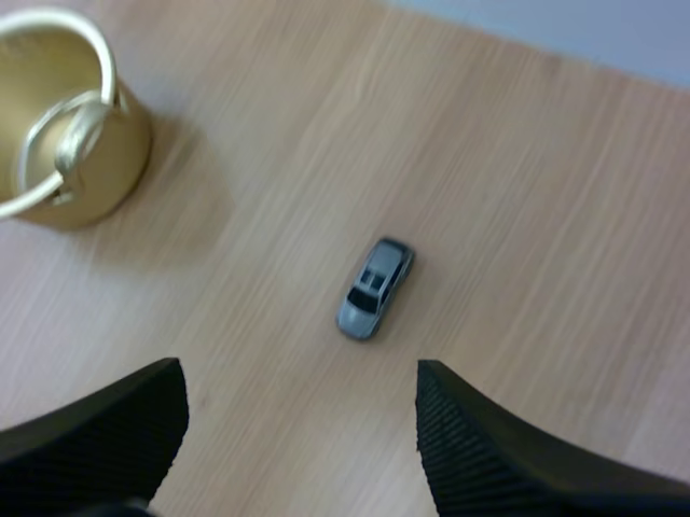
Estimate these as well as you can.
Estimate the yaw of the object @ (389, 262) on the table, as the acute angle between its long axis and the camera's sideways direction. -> 60°
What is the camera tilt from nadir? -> 19°
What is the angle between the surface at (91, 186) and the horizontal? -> 73°
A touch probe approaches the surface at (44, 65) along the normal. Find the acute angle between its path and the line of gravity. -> 80°
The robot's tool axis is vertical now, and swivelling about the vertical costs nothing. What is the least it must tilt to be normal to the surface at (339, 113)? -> 0°
